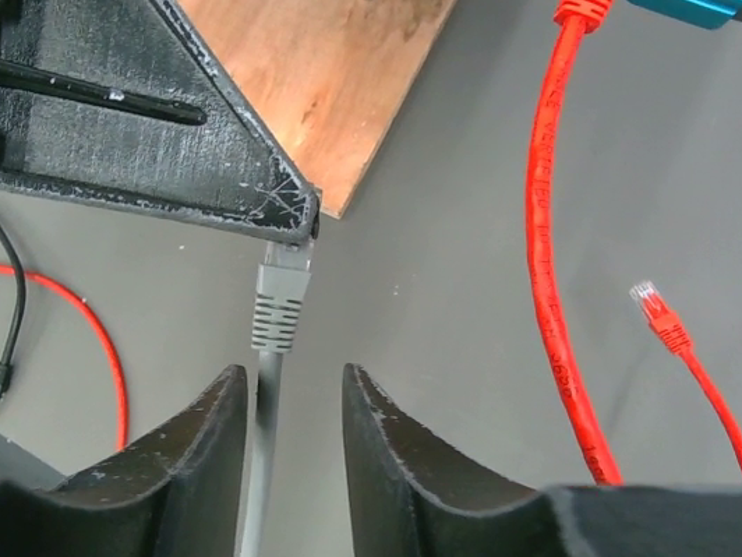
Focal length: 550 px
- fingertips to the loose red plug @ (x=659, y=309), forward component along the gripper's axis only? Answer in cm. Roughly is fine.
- Close to 11 centimeters.
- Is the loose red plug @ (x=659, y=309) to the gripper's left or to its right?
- Right for the loose red plug @ (x=659, y=309).
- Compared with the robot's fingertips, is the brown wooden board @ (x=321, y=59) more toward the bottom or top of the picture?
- The brown wooden board @ (x=321, y=59) is closer to the top edge than the robot's fingertips.
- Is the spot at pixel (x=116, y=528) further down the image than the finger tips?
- Yes.
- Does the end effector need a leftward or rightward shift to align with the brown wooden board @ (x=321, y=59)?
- I'm going with right.
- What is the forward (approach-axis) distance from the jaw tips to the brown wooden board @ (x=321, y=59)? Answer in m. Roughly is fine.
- 0.35 meters more.
